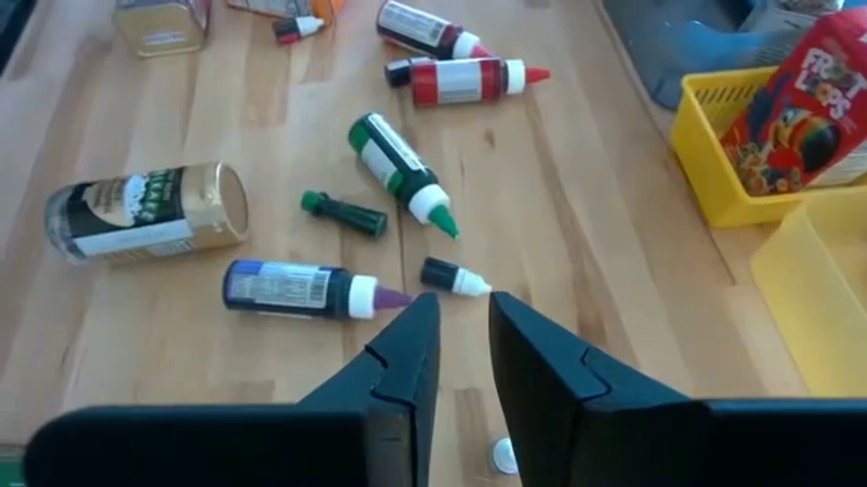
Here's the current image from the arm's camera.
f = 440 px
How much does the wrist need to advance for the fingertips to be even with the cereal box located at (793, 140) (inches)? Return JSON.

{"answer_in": 7.6}

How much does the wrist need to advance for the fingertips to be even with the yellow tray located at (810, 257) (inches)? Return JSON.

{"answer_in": 5.4}

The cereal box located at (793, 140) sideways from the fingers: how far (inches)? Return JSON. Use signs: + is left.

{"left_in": -8.9}

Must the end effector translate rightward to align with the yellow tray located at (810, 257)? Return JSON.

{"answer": true}

